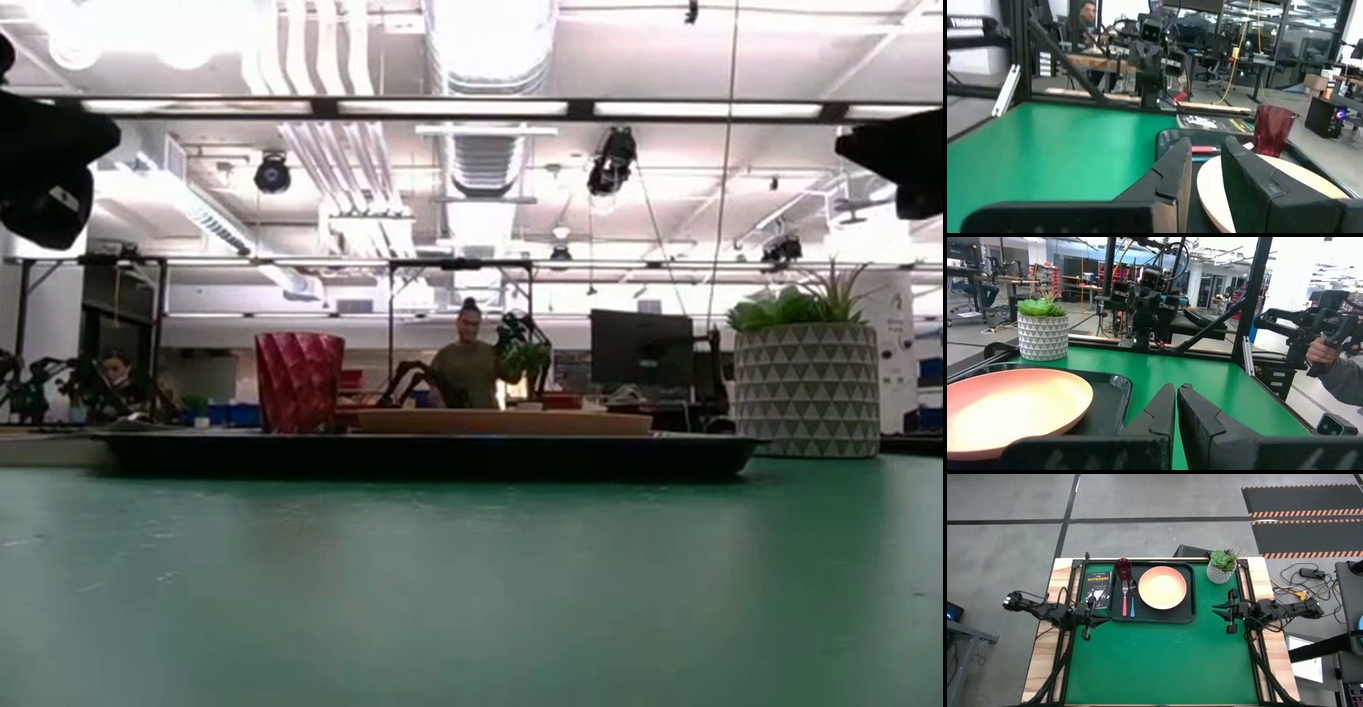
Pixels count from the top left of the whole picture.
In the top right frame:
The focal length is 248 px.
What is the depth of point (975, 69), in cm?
359.9
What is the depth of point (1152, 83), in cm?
74.3
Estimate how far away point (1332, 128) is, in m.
3.514
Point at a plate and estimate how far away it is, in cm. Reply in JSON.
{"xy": [1214, 192], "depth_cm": 37.7}
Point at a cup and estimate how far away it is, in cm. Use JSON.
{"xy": [1273, 128], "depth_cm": 53.5}
